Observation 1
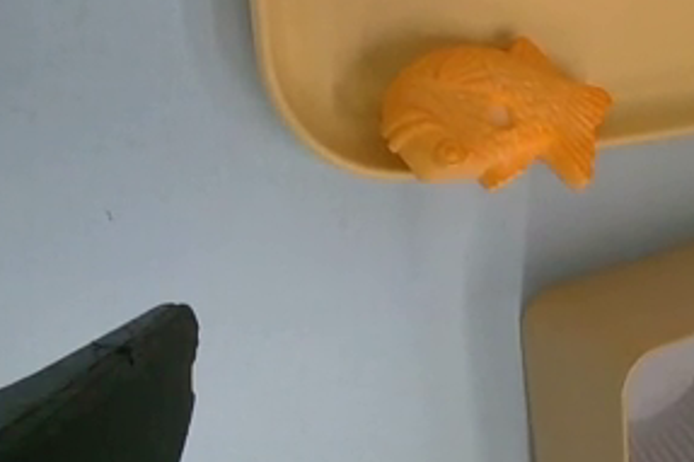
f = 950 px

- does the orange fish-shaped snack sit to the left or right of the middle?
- Right.
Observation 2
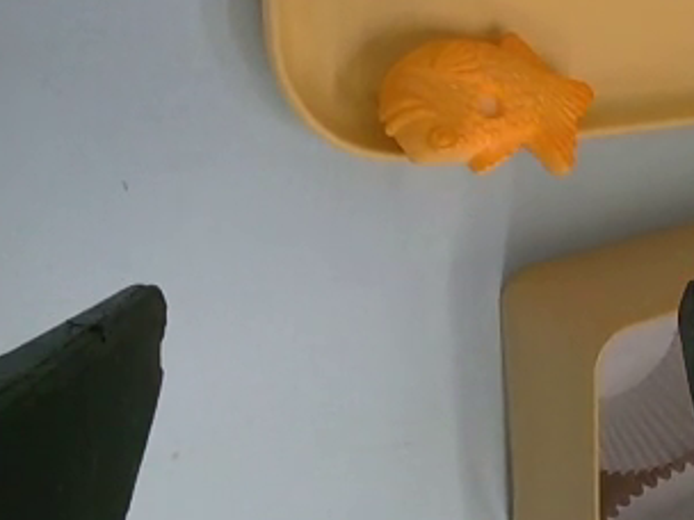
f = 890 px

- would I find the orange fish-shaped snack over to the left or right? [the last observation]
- Right.
